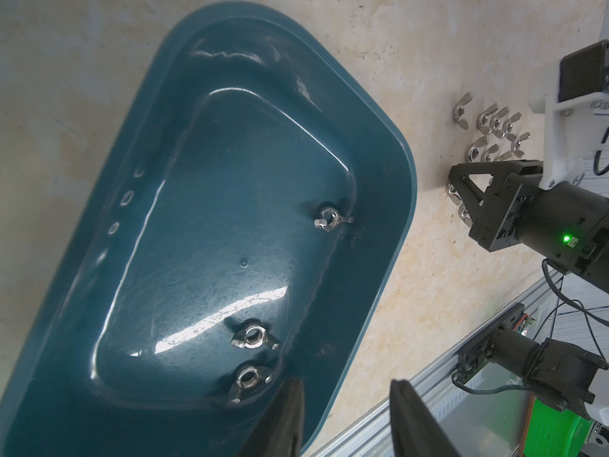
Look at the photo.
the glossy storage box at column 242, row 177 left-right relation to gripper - left
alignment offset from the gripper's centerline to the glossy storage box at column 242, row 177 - 6.6cm left, 4.3cm up
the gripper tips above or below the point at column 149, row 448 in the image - above
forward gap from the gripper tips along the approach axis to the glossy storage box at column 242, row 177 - 11.6cm
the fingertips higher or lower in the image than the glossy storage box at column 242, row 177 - lower
